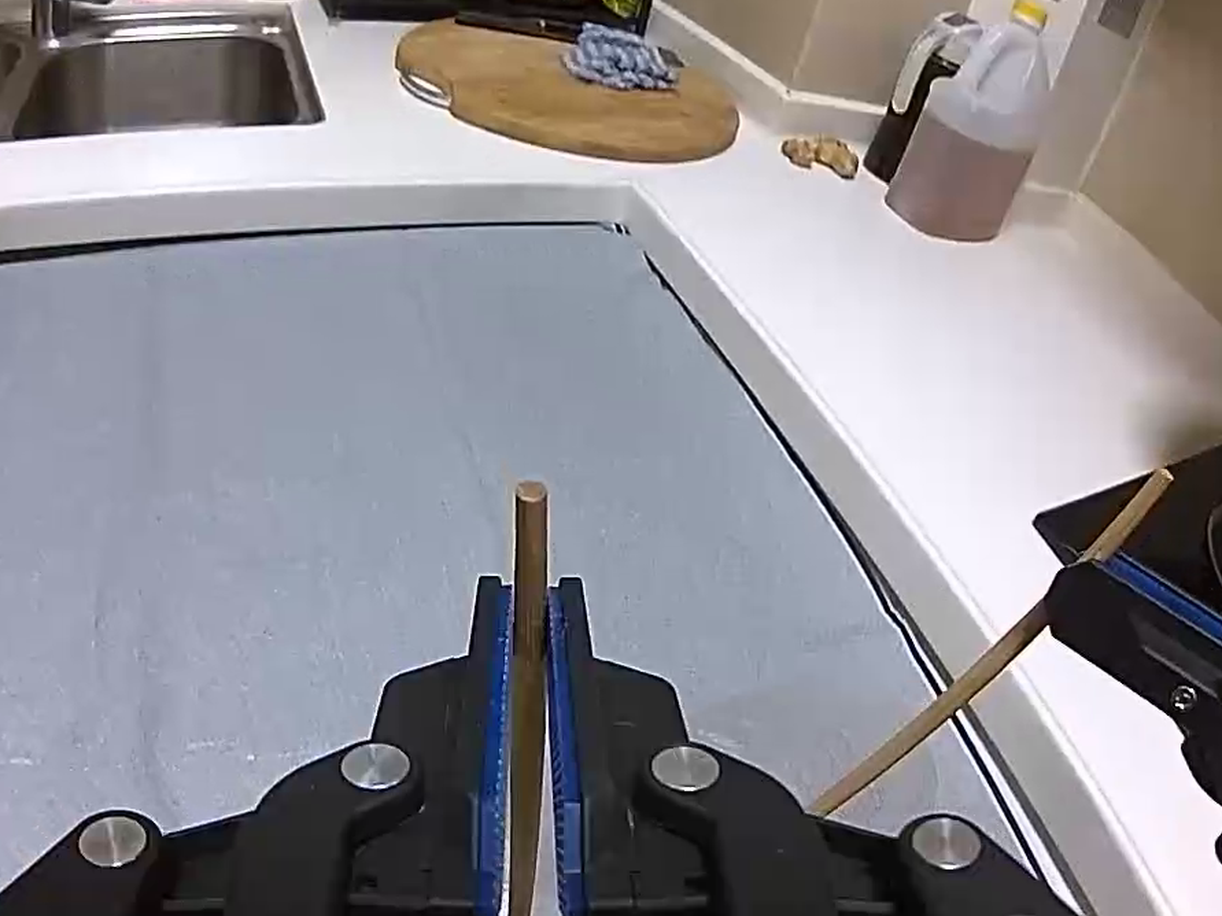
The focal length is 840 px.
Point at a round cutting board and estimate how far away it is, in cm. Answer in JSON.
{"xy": [504, 82], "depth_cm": 75.4}
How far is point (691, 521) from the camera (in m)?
0.462
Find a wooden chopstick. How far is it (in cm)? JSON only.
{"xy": [1037, 615], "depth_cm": 14.8}
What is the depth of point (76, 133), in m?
0.806
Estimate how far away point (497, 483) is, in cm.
45.9
